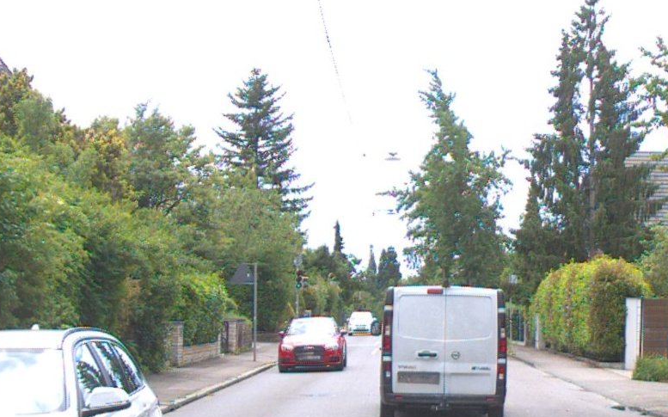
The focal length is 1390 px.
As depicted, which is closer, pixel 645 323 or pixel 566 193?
pixel 645 323

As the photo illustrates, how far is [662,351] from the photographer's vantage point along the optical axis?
135 feet

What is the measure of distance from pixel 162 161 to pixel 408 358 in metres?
36.5

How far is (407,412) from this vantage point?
19.7m

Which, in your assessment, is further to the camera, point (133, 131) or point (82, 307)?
point (133, 131)

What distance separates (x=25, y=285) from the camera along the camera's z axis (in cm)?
2248

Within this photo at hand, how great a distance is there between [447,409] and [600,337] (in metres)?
23.4

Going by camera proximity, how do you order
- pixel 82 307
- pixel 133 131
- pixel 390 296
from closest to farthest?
1. pixel 390 296
2. pixel 82 307
3. pixel 133 131

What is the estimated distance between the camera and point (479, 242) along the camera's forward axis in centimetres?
5722

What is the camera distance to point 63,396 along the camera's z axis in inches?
352

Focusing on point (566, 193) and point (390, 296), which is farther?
point (566, 193)

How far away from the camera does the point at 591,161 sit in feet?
211

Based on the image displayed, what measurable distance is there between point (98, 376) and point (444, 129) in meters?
50.2

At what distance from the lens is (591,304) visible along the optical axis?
138 ft

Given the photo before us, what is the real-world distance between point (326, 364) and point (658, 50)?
17.4 m

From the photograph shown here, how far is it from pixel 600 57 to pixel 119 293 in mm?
44372

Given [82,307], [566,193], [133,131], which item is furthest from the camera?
[566,193]

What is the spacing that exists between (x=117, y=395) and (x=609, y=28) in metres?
58.2

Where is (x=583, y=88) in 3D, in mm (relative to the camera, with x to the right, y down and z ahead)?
(11767, -5414, 65434)

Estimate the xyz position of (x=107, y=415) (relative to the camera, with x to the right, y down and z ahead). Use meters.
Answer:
(-1.40, 1.23, 8.69)

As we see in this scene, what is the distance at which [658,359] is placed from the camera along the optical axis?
114 ft

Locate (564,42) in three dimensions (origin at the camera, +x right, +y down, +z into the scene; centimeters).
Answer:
(1105, -756, 6652)

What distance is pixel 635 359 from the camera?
41.3 metres
